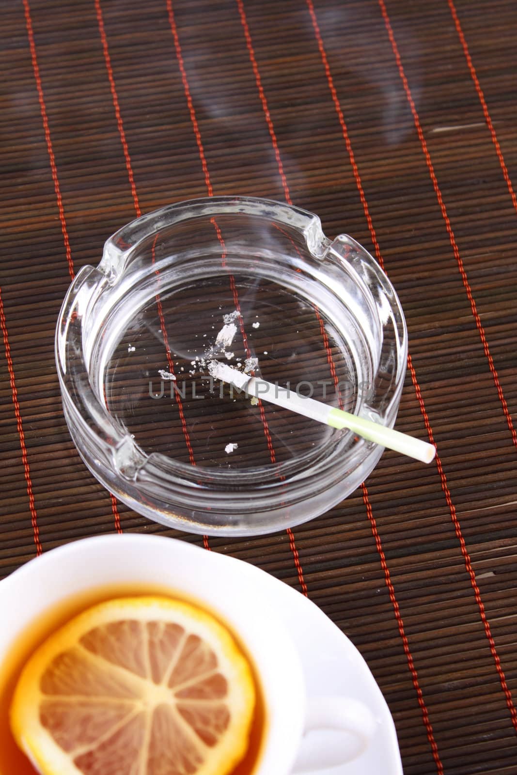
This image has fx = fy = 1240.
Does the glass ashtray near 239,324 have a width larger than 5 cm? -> Yes.
